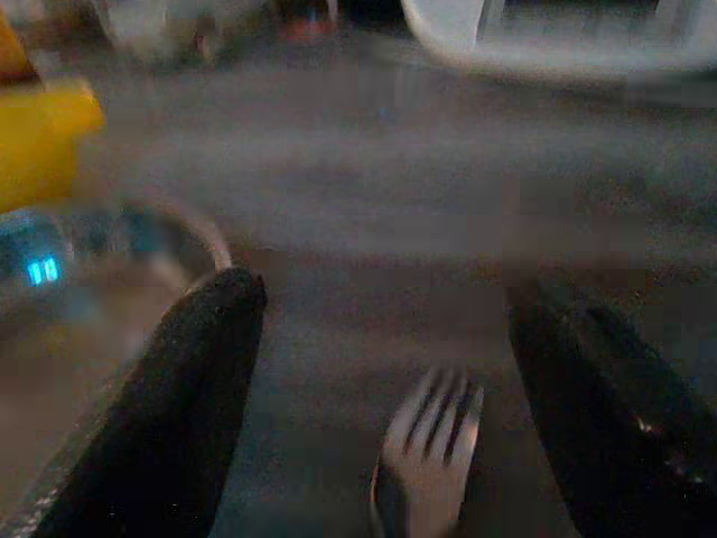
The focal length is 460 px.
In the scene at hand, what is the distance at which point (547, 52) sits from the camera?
28.0 cm

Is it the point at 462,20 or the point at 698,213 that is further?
the point at 462,20

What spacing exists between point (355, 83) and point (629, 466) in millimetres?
315

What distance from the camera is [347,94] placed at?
1.041 feet

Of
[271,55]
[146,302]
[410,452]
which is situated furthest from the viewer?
[271,55]

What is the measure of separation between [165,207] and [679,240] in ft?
0.647

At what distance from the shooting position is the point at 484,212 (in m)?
0.200

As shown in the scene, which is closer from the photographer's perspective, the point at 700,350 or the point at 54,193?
the point at 700,350

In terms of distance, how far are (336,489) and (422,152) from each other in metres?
0.176

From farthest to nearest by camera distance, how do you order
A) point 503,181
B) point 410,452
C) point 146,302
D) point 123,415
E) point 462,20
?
point 462,20
point 503,181
point 146,302
point 410,452
point 123,415

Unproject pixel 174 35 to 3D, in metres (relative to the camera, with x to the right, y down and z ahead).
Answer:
(-0.161, -0.198, 0.401)

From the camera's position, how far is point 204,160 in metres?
0.267

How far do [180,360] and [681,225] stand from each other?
192 mm

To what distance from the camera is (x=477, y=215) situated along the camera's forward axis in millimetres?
199

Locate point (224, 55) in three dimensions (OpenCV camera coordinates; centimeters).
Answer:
(-12.1, -18.8, 41.8)

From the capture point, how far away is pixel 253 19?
0.461 m

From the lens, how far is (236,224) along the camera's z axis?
8.40 inches

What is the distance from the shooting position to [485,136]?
9.79 inches

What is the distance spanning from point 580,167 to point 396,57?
0.200m

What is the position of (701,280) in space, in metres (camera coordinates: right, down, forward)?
(0.119, 0.007, 0.156)

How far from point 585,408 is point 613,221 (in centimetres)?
14.0

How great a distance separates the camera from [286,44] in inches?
16.43

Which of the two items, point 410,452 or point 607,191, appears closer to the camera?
point 410,452
